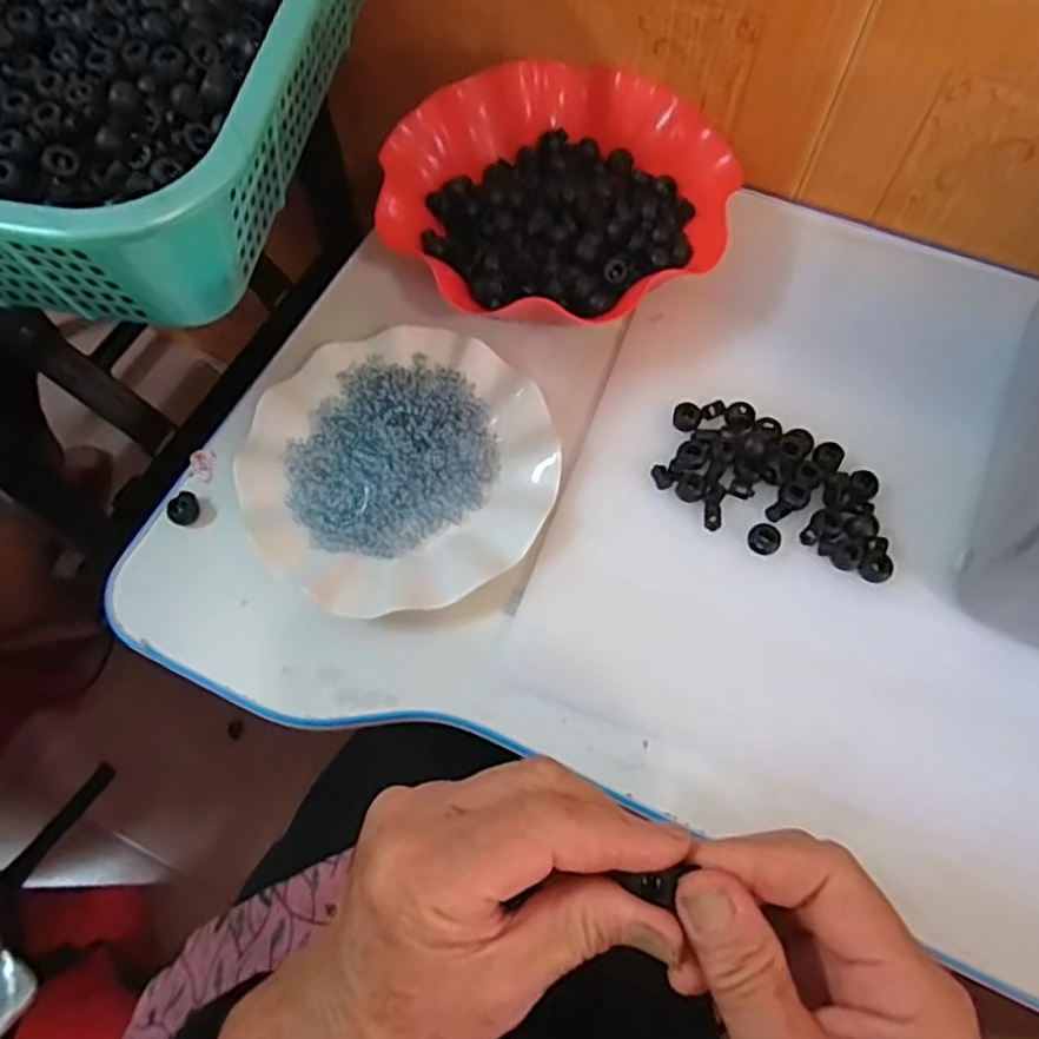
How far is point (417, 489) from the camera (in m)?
0.429
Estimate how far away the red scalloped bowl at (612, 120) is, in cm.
49.9
